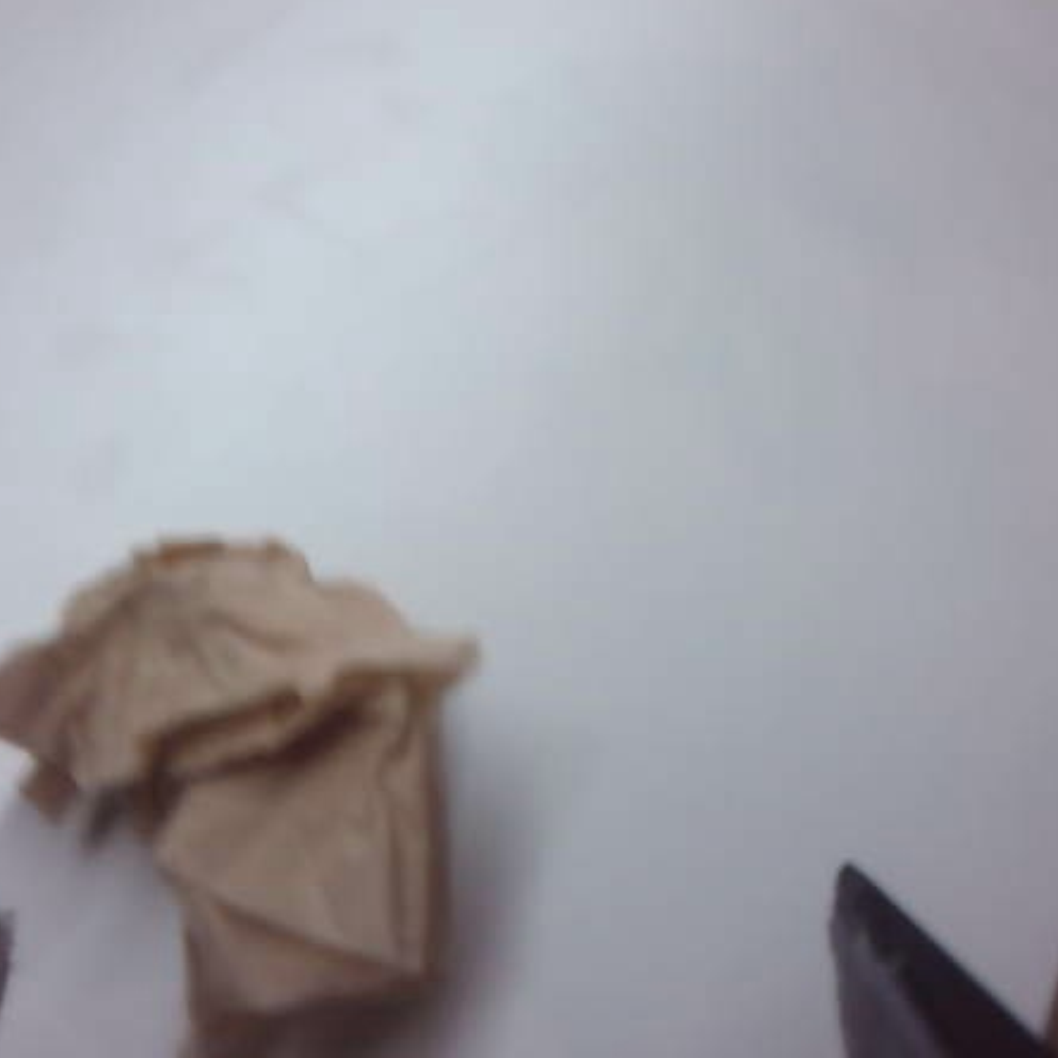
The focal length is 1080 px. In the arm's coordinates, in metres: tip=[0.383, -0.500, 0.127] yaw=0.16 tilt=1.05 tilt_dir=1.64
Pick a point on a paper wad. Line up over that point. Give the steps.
Paper wad: pixel (239, 699)
Where the gripper would land: (376, 988)
Error right in the picture ≈ -0.022 m
Error up in the picture ≈ 0.034 m
Picture right, in the arm's axes = (cos(yaw), sin(yaw)) = (cos(0.16), sin(0.16)) = (0.987, 0.159)
Picture up, in the arm's axes = (-sin(yaw), cos(yaw)) = (-0.159, 0.987)
Move = error right × picture right + error up × picture up = -0.022 × (0.987, 0.159) + 0.034 × (-0.159, 0.987) = (-0.027, 0.030) m
Goal = tip + move = (0.383, -0.500) + (-0.027, 0.030) = (0.356, -0.470) m
Distance to move = √((-0.027)² + 0.030²) = 0.040 m
Already lined up (within 0.02 m)? 0.040 ≥ 0.02, so no
